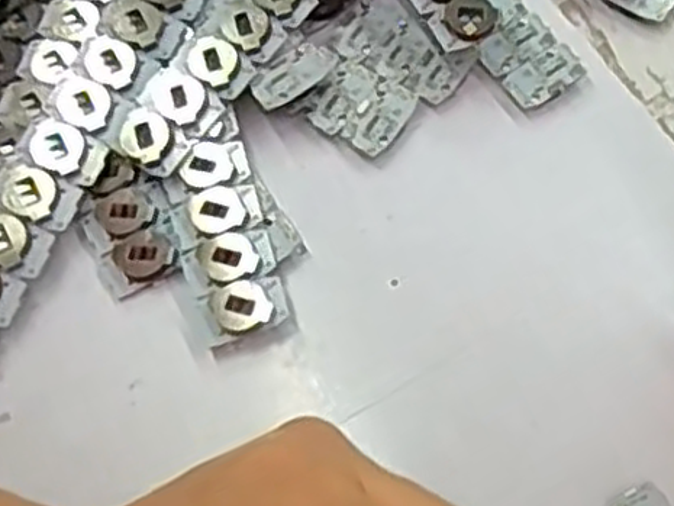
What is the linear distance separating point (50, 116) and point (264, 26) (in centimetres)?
8.1

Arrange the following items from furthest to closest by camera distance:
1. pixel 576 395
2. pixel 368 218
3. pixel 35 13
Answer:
pixel 35 13 → pixel 368 218 → pixel 576 395

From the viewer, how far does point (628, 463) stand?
0.955 feet

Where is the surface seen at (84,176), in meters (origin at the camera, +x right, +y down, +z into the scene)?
(-0.087, -0.027, 0.355)

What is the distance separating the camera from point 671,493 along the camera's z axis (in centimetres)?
28.5

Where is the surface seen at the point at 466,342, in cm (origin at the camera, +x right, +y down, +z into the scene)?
(4.3, 3.0, 32.0)

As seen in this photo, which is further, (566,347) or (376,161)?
(376,161)

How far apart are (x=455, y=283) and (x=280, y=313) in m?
0.06

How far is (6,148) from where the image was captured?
0.36m

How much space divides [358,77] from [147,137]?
0.258 ft

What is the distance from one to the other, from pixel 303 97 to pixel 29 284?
11.3 centimetres

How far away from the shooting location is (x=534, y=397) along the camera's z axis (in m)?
0.31

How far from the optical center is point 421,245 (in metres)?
0.34

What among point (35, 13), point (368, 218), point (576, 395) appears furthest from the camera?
point (35, 13)

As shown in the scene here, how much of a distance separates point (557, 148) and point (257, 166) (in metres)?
0.11

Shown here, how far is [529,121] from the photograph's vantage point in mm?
349

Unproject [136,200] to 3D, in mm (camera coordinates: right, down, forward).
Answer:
(-69, -19, 353)

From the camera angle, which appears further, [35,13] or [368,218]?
[35,13]

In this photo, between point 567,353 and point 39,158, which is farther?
point 39,158

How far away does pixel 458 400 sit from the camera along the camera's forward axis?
31.2 centimetres

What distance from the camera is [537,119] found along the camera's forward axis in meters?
0.35

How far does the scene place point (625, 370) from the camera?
304mm

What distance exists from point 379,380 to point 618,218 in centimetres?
9.8
